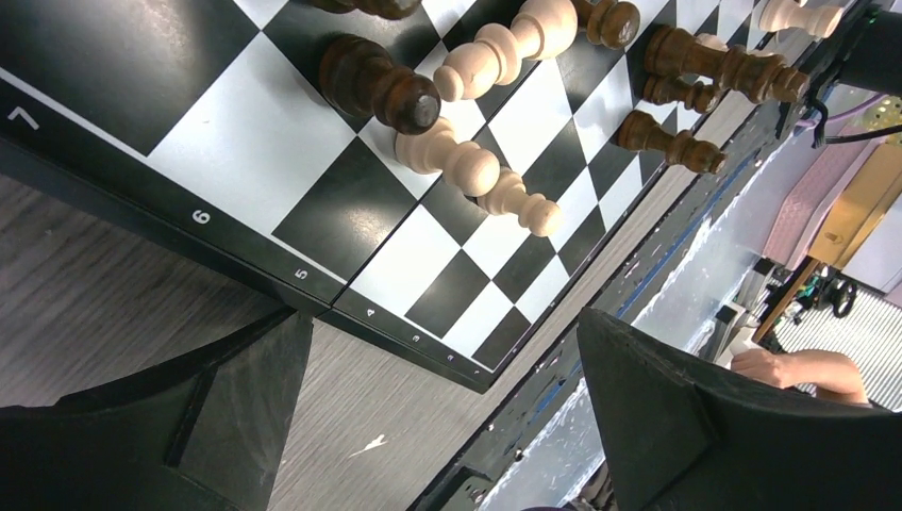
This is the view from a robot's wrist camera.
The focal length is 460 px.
how far left or right do the fingers have to go to be in line with the board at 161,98
Measure in meters. Left by 0.052 m.
how far left or right do the fingers have to go to be in line with the dark brown pawn at 370,87
Measure in meters. Left by 0.013 m.
how far away is the board from the camera in this shot
Measure in meters. 0.087 m.
How much more must the gripper move forward for its fingers to be level with the dark brown pawn at 370,87? Measure in meters. 0.006 m.
